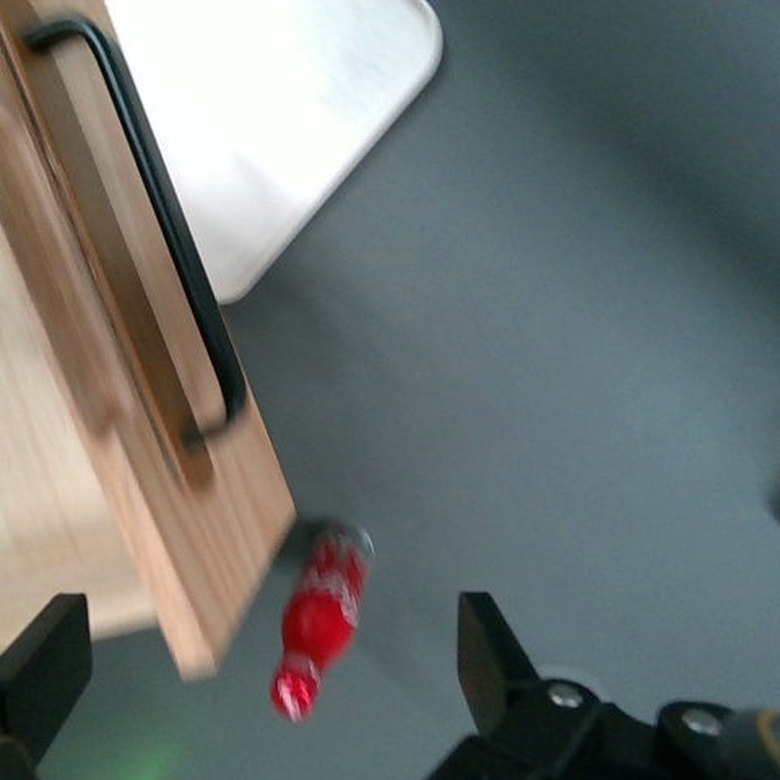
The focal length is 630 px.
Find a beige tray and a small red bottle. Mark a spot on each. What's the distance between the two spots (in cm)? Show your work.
Beige tray: pixel (267, 116), depth ≈ 47.0 cm
Small red bottle: pixel (324, 610), depth ≈ 43.4 cm
Offset in the image plane ≈ 36.2 cm
Depth offset = 47.0 - 43.4 = 3.6 cm
Total distance = sqrt(offset in the image plane^2 + depth offset^2) = sqrt(36.2^2 + 3.6^2) = 36.4 cm
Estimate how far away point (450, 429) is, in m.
0.503
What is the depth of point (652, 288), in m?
0.446
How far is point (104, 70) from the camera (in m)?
0.189
